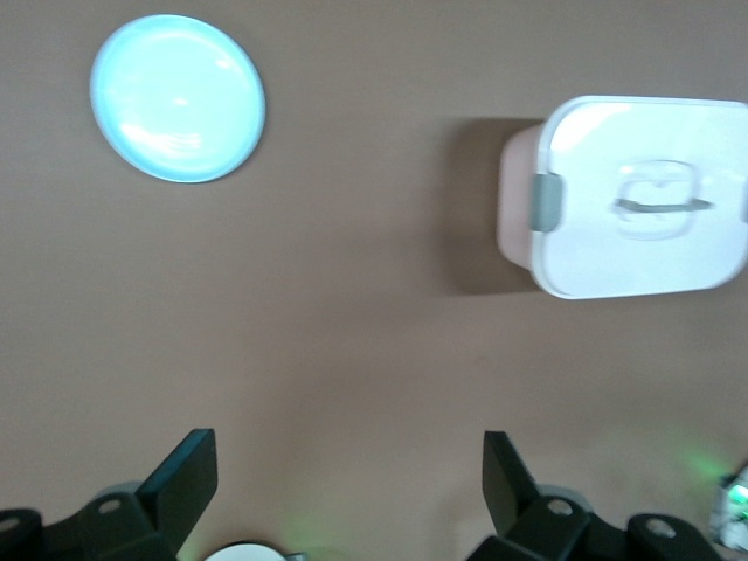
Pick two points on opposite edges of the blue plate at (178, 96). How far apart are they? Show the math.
True size ~ 19.2 cm
Opposite edges: (91, 98), (264, 98)
Apparent size = 264 - 91 = 173 px
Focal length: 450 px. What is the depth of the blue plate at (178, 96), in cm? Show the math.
Distance from the camera = focal length * true size / apparent size = 450 * 19.2 / 173 = 49.9 cm
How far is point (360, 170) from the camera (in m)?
0.61
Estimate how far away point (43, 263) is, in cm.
54.7
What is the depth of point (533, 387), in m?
0.76
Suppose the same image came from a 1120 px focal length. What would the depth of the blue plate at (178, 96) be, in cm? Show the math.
Distance from the camera = focal length * true size / apparent size = 1120 * 19.2 / 173 = 124.3 cm
